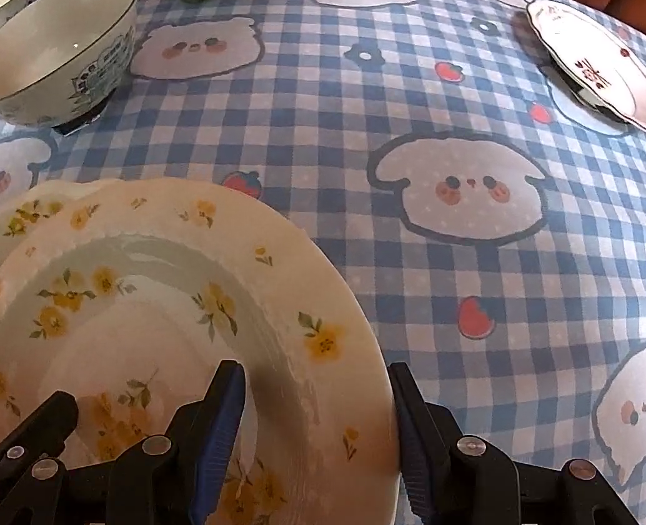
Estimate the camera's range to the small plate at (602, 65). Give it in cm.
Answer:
28.6 centimeters
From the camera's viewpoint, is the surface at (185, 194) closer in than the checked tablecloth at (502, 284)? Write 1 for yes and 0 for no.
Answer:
1
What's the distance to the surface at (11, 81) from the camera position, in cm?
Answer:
17.7 centimeters
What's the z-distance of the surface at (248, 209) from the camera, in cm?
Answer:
12.9 centimeters
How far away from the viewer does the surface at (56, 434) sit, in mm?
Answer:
107 millimeters
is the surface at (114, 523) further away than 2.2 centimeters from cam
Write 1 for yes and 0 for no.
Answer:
1
